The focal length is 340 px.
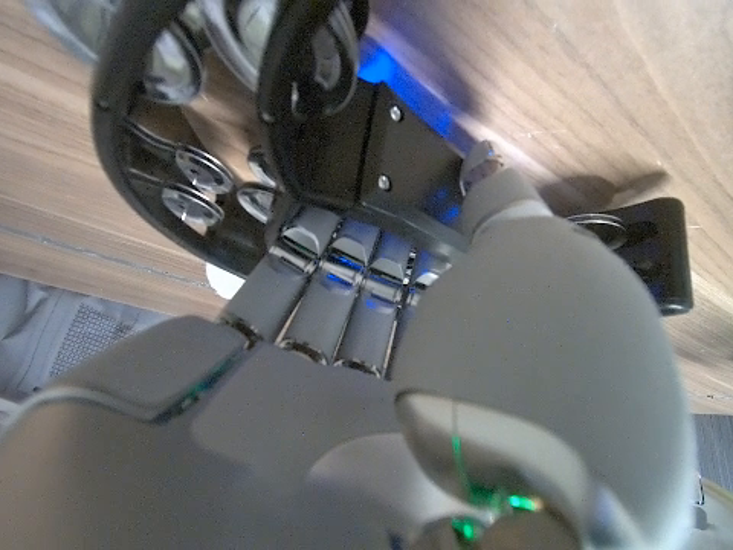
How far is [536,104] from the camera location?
13.0 cm

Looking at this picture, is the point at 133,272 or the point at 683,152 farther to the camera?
the point at 133,272

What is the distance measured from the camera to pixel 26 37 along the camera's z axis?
148 millimetres

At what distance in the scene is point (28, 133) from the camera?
20.8cm

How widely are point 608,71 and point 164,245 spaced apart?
1.130 feet

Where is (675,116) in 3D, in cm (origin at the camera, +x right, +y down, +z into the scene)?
(11.7, -5.5, 12.3)

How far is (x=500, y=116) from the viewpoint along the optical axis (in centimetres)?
13.8

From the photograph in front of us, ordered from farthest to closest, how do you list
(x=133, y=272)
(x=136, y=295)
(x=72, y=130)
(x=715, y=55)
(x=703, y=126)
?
(x=136, y=295)
(x=133, y=272)
(x=72, y=130)
(x=703, y=126)
(x=715, y=55)

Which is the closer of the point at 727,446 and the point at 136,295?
the point at 136,295

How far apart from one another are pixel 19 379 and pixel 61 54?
0.572 meters

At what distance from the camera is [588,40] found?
0.107 metres

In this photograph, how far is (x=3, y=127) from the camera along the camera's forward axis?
207 mm

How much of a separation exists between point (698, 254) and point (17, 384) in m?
0.791

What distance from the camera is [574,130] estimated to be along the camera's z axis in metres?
0.137

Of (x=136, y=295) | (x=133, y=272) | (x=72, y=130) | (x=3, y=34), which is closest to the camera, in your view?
(x=3, y=34)

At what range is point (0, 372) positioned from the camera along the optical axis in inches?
20.10

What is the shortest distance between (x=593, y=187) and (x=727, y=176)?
0.052 meters

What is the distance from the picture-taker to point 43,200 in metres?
0.285

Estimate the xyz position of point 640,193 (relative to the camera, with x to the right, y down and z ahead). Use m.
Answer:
(0.135, -0.037, 0.160)

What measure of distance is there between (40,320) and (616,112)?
735mm

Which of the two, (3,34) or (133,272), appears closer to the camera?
(3,34)

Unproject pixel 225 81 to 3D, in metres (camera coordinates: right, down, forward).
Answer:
(-0.059, -0.075, 0.149)

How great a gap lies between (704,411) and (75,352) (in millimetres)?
1168
